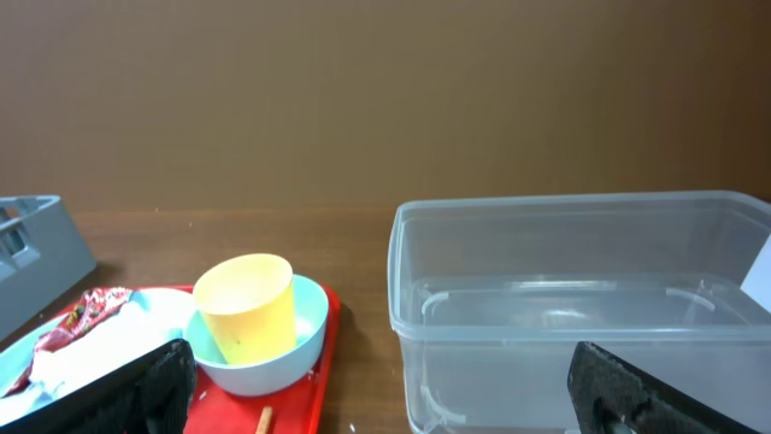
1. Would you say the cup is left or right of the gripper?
Left.
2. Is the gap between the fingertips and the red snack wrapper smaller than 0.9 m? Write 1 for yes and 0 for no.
1
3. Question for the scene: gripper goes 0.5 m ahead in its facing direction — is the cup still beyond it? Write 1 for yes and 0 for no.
0
